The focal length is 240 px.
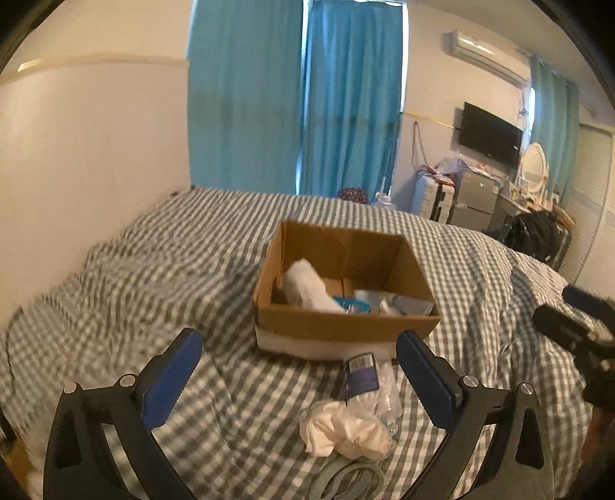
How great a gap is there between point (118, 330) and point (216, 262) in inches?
8.70

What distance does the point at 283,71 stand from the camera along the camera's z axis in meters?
1.295

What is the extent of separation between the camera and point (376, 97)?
1.704 meters

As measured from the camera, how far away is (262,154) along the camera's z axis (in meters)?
1.402

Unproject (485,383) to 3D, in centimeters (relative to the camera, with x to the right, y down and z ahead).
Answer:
(24.6, 15.8, 20.7)

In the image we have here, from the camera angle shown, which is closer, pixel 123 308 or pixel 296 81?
pixel 123 308

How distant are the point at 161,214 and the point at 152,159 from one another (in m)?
0.179

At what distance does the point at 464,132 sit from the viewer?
1.470 m

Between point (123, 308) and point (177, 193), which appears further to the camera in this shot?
point (177, 193)

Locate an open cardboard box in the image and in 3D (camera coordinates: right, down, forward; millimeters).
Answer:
(346, 327), at (49, 67, 236)

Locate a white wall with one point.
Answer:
(95, 153)

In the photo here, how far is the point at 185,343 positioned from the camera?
0.087 meters

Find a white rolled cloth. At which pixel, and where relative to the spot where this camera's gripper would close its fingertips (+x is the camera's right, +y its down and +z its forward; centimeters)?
(308, 285), offset (1.3, -0.5, 18.2)

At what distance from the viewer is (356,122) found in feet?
6.193

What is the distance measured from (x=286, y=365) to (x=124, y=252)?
423 mm

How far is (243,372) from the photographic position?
26.2cm

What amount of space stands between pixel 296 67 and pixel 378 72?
0.756 metres

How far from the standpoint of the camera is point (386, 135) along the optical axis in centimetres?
187.2

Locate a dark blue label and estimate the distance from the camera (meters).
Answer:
(363,375), 0.229 meters

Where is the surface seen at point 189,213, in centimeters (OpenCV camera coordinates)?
(-29.6, -13.4, 58.5)

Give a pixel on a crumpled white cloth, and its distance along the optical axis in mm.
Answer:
(346, 430), 178 mm
